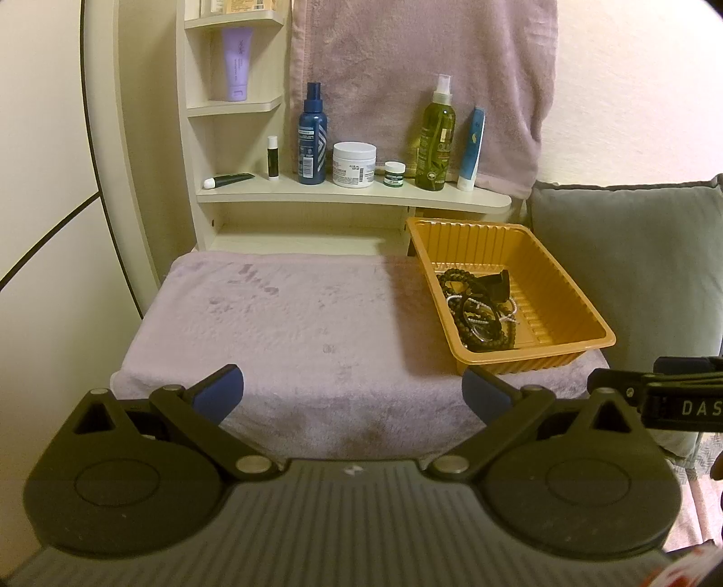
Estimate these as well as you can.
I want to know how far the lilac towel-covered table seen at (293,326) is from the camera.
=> 38.8 cm
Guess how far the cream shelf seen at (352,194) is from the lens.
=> 47.1 cm
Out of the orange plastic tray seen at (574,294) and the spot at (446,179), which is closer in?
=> the orange plastic tray seen at (574,294)
